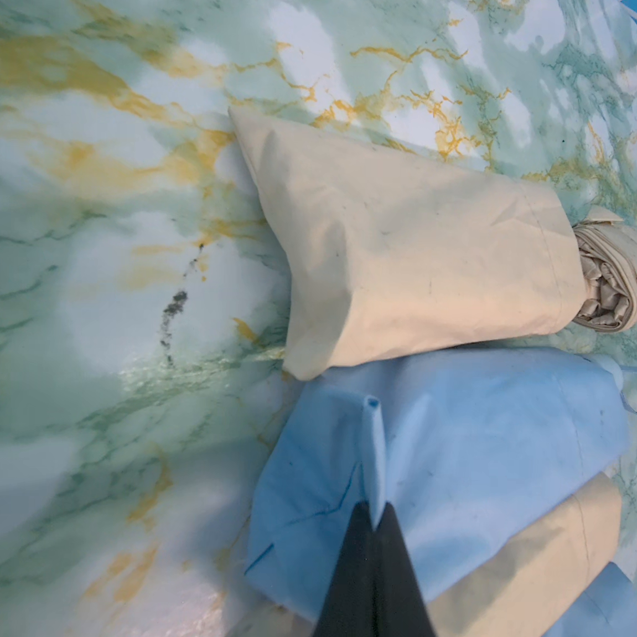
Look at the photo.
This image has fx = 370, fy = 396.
### Tell me whether the jaws would still fall short of the blue sleeve @ 448,438 once pushed 10 mm along their axis.
yes

### Sideways move to line up with the blue sleeve @ 448,438, please. Report lengths in millimetres.
right 26

### Please report the up or down distance, in the wrist camera image, between the gripper's pointing line and the blue sleeve @ 448,438. Report lengths in millimetres.
up 5

